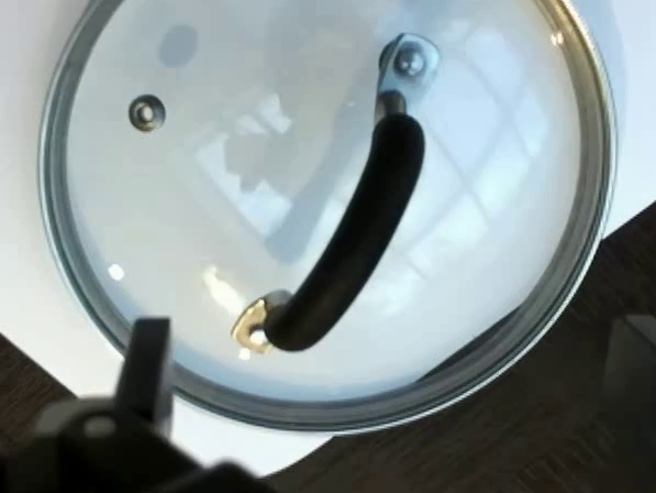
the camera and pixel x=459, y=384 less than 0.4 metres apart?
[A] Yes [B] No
[A] Yes
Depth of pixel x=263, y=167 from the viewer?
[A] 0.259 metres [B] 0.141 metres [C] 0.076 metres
[A] 0.259 metres
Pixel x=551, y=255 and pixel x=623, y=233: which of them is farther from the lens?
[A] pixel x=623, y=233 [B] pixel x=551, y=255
[A] pixel x=623, y=233
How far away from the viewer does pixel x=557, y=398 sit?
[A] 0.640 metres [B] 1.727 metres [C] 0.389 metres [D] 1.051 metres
[D] 1.051 metres
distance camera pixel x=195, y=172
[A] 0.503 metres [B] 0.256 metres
[B] 0.256 metres
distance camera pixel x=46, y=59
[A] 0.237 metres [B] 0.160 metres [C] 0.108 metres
[A] 0.237 metres
